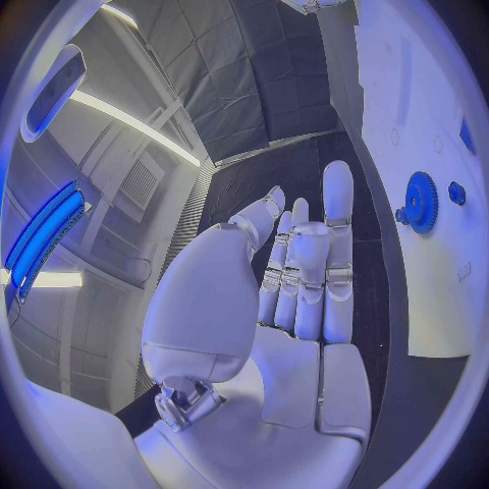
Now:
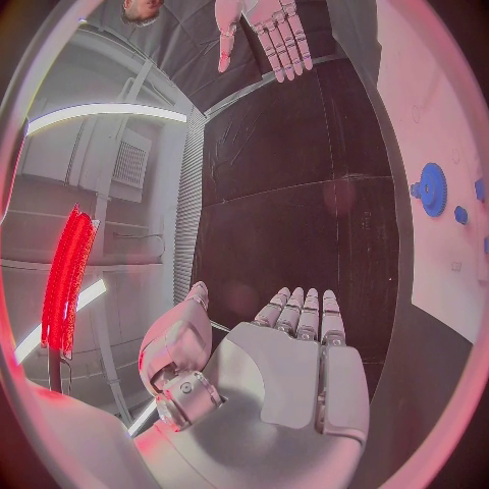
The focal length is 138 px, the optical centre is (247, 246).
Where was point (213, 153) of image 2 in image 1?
[214, 200]
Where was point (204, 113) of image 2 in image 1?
[215, 163]
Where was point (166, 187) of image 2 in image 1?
[166, 220]
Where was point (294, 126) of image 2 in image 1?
[291, 189]
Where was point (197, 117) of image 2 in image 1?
[208, 166]
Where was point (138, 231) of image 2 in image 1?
[129, 249]
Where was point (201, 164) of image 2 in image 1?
[202, 207]
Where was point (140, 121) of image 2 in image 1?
[158, 150]
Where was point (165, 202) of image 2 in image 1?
[162, 233]
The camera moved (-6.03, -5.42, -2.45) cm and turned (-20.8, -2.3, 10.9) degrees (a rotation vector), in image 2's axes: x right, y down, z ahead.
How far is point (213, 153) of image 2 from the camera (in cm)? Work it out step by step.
Same point in image 1: (214, 200)
Lens distortion: too large to triangulate
Depth ≈ 110.3 cm
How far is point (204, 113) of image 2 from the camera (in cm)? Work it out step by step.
Same point in image 1: (215, 163)
Lens distortion: too large to triangulate
Depth ≈ 121.6 cm
